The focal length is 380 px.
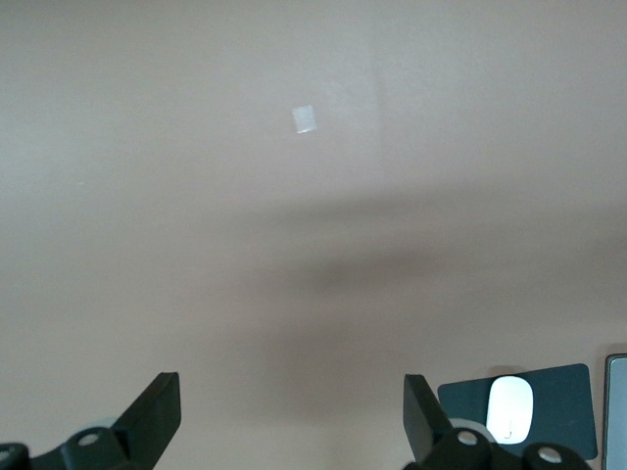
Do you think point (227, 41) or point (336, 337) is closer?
point (227, 41)

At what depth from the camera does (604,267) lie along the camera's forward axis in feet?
1.591

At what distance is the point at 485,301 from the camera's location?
1.685 ft

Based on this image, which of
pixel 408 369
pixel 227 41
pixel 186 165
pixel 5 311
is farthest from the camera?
pixel 5 311

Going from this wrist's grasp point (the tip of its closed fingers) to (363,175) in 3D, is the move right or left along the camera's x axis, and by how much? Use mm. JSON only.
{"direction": "right", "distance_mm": 71}

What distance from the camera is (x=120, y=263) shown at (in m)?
0.559

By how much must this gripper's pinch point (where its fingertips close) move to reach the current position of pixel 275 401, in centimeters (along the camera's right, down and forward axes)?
(-5.3, 19.1, 42.5)

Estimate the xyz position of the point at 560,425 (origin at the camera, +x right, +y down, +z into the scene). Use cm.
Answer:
(35.1, 26.8, 54.1)

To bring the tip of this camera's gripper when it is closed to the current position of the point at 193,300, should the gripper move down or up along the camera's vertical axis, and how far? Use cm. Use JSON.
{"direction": "down", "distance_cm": 2.8}

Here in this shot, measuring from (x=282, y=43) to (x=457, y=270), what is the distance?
36.4 cm

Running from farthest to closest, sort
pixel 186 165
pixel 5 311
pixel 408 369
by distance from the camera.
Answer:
pixel 5 311, pixel 408 369, pixel 186 165

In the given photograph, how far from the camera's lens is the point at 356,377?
1.849ft

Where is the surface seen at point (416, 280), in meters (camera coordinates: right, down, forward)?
(0.136, 0.056, 0.516)

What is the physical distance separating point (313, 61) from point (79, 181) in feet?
1.197

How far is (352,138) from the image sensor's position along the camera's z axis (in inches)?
18.78

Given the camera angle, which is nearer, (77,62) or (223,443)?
(77,62)

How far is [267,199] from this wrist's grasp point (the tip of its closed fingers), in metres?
0.368

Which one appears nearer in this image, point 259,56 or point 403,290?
point 259,56

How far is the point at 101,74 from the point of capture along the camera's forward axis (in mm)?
489

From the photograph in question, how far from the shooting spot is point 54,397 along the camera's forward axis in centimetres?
63.7

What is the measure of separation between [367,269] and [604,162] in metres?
0.315

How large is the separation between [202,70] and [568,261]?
529 millimetres

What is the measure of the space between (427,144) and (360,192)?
10.2cm

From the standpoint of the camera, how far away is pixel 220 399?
0.599 m

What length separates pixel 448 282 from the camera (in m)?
0.513

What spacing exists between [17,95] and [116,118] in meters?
0.141

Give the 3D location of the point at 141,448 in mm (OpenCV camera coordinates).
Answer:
(-55, 66, 118)
